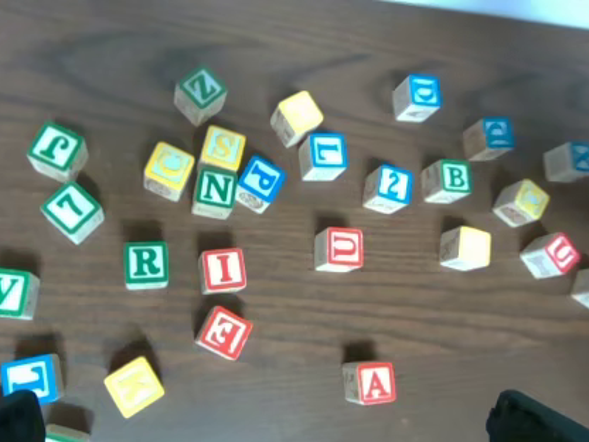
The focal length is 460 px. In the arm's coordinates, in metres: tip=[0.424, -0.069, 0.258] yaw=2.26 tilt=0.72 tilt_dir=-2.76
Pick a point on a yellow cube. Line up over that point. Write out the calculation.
Yellow cube: pixel (135, 384)
Going straight down, the gripper lands at: (168, 376)
Error right in the image ≈ -0.024 m
Error up in the image ≈ -0.004 m
Image right, in the arm's axes = (cos(yaw), sin(yaw)) = (cos(2.26), sin(2.26)) = (-0.636, 0.772)
Image up, in the arm's axes = (-sin(yaw), cos(yaw)) = (-0.772, -0.636)
Move = error right · image right + error up · image up = -0.024 · (-0.636, 0.772) + (-0.004) · (-0.772, -0.636) = (0.018, -0.016) m
Target = tip + move = (0.424, -0.069) + (0.018, -0.016) = (0.442, -0.085) m
Distance to move = √(0.018² + (-0.016)²) = 0.024 m
Lined up to begin with (within 0.02 m)? 0.024 ≥ 0.02, so no
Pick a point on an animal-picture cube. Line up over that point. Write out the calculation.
Animal-picture cube: pixel (9, 288)
Going straight down, the gripper lands at: (168, 376)
Error right in the image ≈ -0.109 m
Error up in the image ≈ 0.057 m
Image right, in the arm's axes = (cos(yaw), sin(yaw)) = (cos(2.26), sin(2.26)) = (-0.636, 0.772)
Image up, in the arm's axes = (-sin(yaw), cos(yaw)) = (-0.772, -0.636)
Move = error right · image right + error up · image up = -0.109 · (-0.636, 0.772) + 0.057 · (-0.772, -0.636) = (0.025, -0.120) m
Target = tip + move = (0.424, -0.069) + (0.025, -0.120) = (0.449, -0.189) m
Distance to move = √(0.025² + (-0.120)²) = 0.123 m
Lined up to begin with (within 0.02 m)? 0.123 ≥ 0.02, so no
